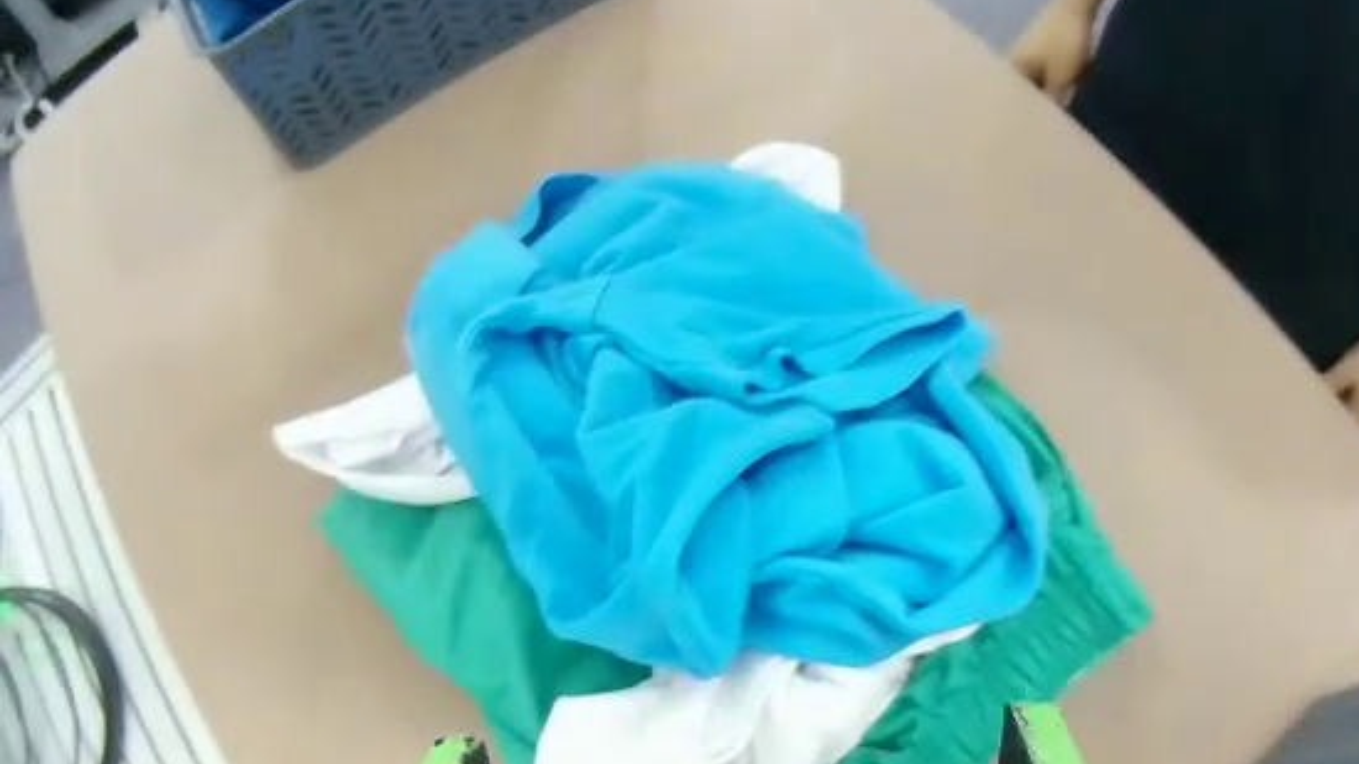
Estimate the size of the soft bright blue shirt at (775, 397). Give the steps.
Actual size ~ 21.2 cm
Opposite edges: (483, 501), (977, 327)
Size in the image = sqrt((977 - 483)**2 + (501 - 327)**2) = 524 px
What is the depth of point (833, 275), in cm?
39.1
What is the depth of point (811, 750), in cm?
31.3
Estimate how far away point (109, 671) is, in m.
0.520
